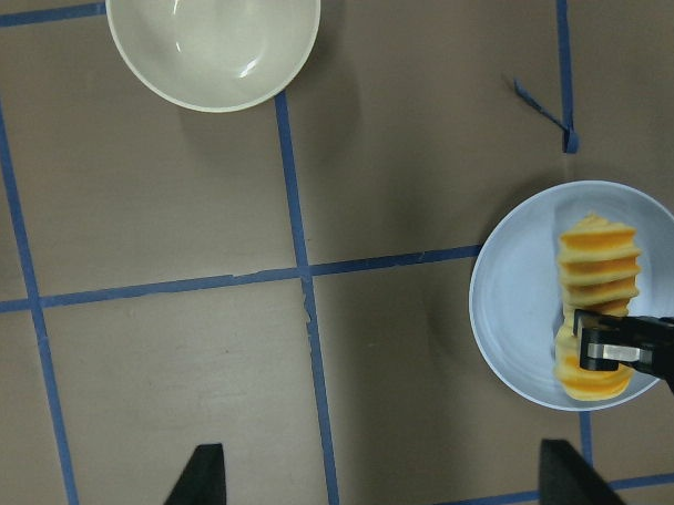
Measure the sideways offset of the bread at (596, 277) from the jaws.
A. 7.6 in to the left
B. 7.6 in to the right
B

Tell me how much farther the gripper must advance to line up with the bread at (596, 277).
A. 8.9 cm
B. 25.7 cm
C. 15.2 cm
B

